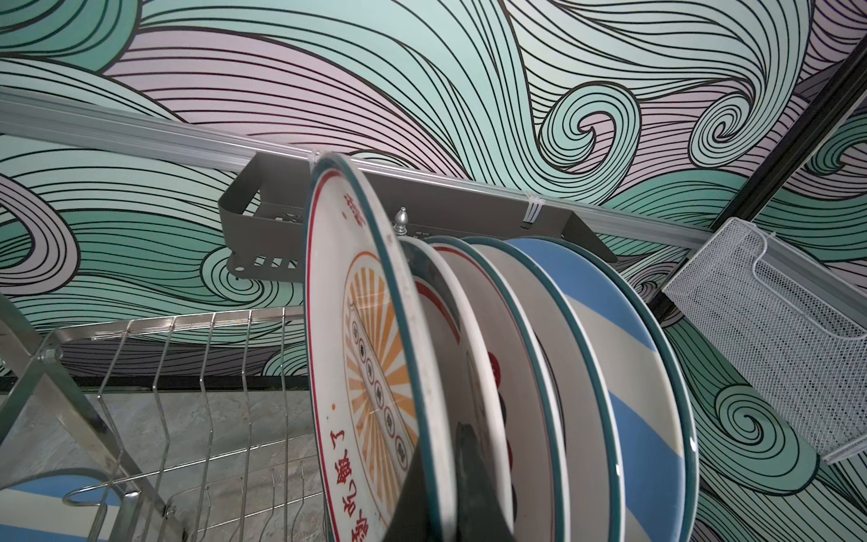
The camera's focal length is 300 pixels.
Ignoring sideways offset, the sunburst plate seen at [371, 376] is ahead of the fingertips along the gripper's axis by 5.8 cm.
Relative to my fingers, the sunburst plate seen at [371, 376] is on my left.
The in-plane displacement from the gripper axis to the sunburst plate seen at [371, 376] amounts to 3.8 cm to the left and 3.3 cm down.
